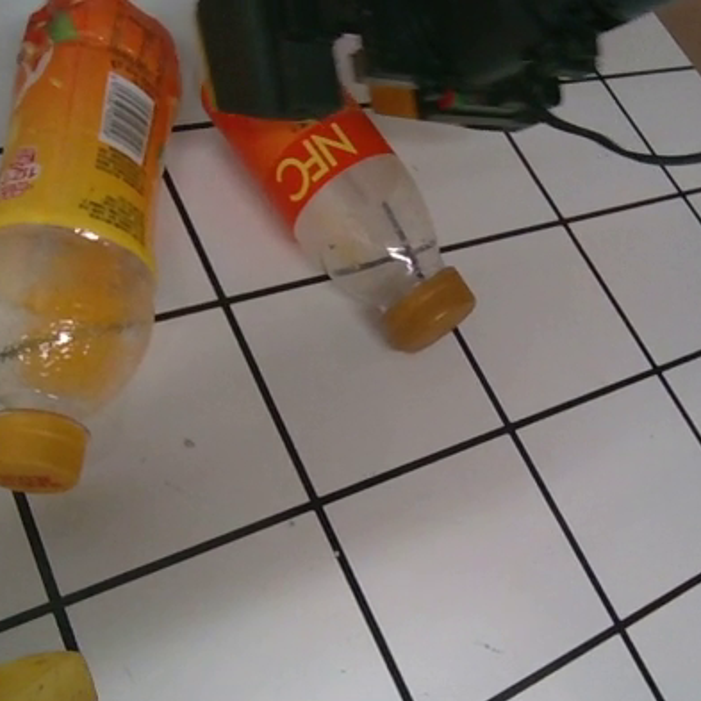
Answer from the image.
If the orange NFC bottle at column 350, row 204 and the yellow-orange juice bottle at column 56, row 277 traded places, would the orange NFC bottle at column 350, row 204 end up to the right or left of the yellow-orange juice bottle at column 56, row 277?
Left.
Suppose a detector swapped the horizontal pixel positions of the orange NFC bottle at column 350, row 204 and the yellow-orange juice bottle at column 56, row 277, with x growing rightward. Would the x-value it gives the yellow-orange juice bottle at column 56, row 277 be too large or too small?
Too large.
